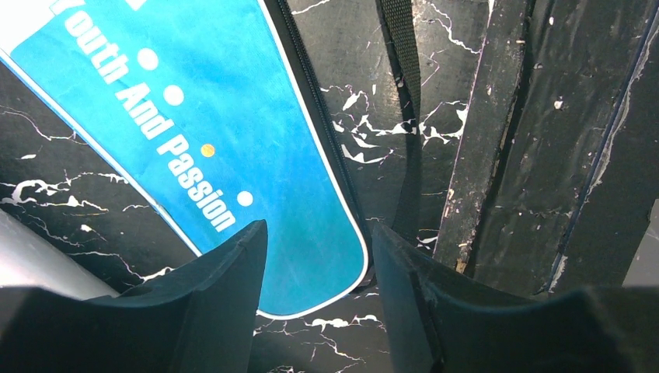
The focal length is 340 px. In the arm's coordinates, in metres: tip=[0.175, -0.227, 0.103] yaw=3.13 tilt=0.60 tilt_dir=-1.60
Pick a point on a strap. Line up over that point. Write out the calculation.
Strap: pixel (400, 47)
Spot straight below the gripper: (318, 185)
Gap right in the picture ~ 0.050 m
Gap up in the picture ~ 0.086 m
Picture right, in the arm's axes = (cos(yaw), sin(yaw)) = (cos(3.13), sin(3.13)) = (-1.000, 0.012)
Picture up, in the arm's axes = (-sin(yaw), cos(yaw)) = (-0.012, -1.000)
Move = gap right * picture right + gap up * picture up = 0.050 * (-1.000, 0.012) + 0.086 * (-0.012, -1.000) = (-0.051, -0.085) m
New position = tip + move = (0.175, -0.227) + (-0.051, -0.085) = (0.124, -0.312) m
Distance to move = sqrt((-0.051)**2 + (-0.085)**2) = 0.099 m
Lined up already (within 0.02 m)? 0.099 >= 0.02, so no
